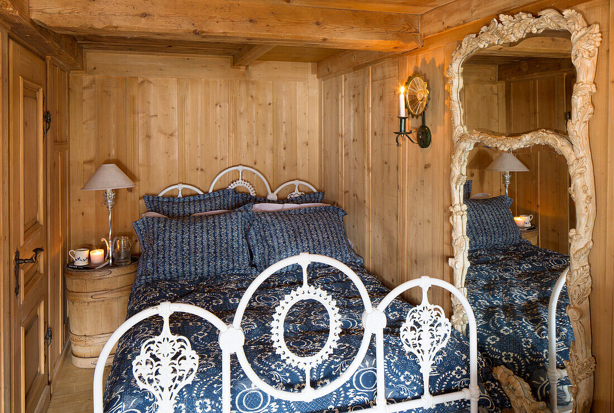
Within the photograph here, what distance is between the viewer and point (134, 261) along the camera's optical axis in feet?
11.3

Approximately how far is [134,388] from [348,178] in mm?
2294

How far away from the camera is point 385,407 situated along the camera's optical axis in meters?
1.69

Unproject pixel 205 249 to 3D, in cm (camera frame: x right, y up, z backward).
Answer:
(-64, -27, -301)

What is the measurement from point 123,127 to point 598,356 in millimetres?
3280

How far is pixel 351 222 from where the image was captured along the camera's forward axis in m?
3.62

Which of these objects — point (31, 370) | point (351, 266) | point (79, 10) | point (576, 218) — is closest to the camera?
point (576, 218)

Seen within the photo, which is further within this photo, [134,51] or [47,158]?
[134,51]

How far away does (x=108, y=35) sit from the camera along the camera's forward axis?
7.26 feet

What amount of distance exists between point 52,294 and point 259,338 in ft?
5.42

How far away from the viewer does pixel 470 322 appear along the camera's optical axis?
1.79 metres

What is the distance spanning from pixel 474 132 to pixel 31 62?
7.30 ft

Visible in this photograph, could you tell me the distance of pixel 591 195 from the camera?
1562 mm

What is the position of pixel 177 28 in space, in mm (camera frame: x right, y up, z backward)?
(-576, 796, -2135)

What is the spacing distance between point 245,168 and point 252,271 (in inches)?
44.4

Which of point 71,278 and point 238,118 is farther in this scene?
point 238,118

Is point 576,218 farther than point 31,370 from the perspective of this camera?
No

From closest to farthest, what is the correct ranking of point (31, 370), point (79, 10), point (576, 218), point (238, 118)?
point (576, 218)
point (79, 10)
point (31, 370)
point (238, 118)

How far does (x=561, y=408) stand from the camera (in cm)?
172

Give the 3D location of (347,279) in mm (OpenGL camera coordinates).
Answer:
(240, -433, -2838)

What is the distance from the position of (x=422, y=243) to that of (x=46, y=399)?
230 centimetres

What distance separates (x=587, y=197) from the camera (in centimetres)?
157

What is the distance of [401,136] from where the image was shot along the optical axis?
9.09ft
